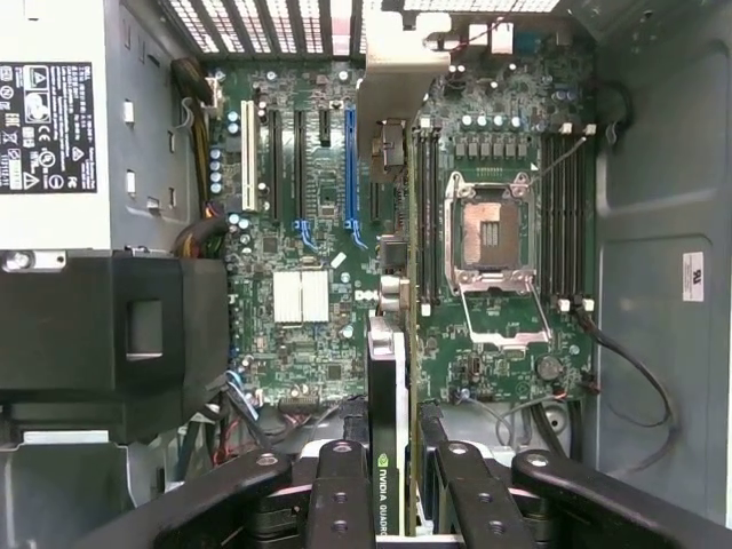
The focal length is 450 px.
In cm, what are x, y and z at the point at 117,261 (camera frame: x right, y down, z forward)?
(-12.3, -0.9, 22.3)

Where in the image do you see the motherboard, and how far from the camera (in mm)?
(287, 247), 369 mm

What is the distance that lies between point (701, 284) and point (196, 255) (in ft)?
1.040

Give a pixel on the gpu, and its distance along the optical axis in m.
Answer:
(388, 399), 0.132 m

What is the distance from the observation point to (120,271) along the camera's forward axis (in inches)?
8.84

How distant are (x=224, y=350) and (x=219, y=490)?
0.259 meters

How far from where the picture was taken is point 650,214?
0.314 meters

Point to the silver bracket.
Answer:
[395, 69]

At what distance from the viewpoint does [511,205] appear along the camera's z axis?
374mm

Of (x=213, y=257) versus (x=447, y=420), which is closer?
(x=213, y=257)

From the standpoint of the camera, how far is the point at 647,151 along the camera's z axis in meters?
0.318

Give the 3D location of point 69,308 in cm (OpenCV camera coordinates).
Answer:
(-14.6, 1.4, 22.1)

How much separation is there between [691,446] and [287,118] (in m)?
0.364

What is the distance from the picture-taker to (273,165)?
0.360 meters

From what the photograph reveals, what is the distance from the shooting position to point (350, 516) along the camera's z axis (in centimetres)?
7.7

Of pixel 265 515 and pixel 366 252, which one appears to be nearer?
pixel 265 515

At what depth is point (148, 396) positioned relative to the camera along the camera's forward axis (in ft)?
0.789

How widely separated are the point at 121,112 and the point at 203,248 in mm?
115

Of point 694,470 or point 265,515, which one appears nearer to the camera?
point 265,515

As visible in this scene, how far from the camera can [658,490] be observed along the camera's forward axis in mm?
305
